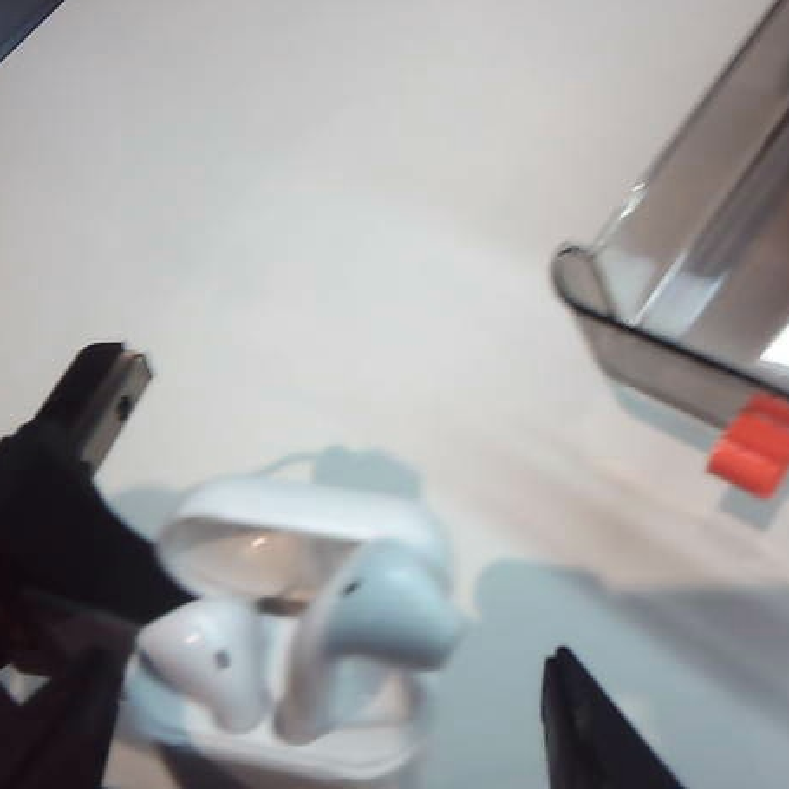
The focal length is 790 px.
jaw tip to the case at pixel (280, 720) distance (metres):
0.013
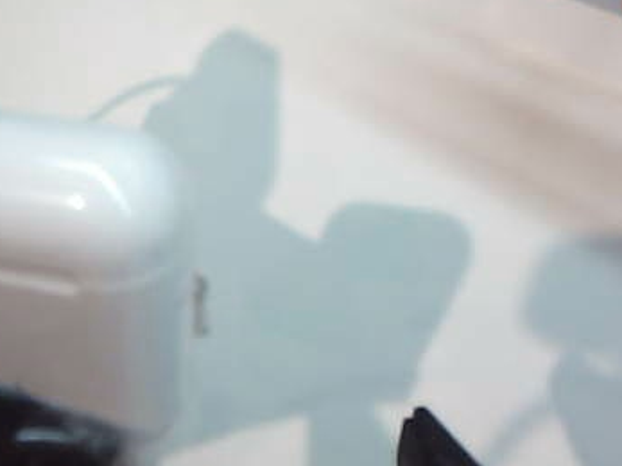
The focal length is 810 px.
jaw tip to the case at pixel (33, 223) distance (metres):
0.028
